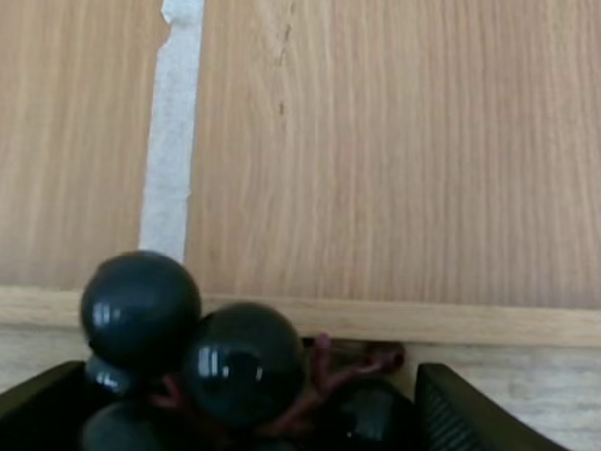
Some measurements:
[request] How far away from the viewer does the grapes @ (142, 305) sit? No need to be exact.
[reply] 0.09m, roughly.
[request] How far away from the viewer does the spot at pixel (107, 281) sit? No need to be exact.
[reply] 0.09m, roughly.
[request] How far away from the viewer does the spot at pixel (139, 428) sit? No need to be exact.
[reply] 0.09m, roughly.
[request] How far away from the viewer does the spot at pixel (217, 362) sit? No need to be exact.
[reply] 0.09m, roughly.
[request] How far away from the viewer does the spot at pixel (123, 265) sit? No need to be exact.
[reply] 0.09m, roughly.
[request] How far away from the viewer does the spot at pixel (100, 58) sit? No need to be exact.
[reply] 0.15m, roughly.
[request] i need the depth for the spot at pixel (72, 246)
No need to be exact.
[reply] It's 0.14m away.
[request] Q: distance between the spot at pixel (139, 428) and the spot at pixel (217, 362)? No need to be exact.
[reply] ~0.02m
